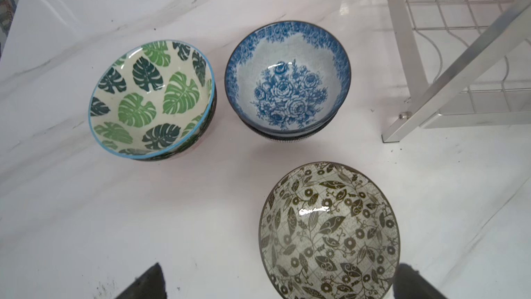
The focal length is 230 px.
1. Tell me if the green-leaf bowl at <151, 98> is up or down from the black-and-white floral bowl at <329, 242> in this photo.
Up
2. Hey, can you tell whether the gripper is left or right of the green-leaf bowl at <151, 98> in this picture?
Right
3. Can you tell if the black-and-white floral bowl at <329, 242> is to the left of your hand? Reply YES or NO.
NO
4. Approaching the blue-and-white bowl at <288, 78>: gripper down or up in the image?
Up
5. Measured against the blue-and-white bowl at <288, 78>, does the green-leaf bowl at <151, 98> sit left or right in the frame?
Left
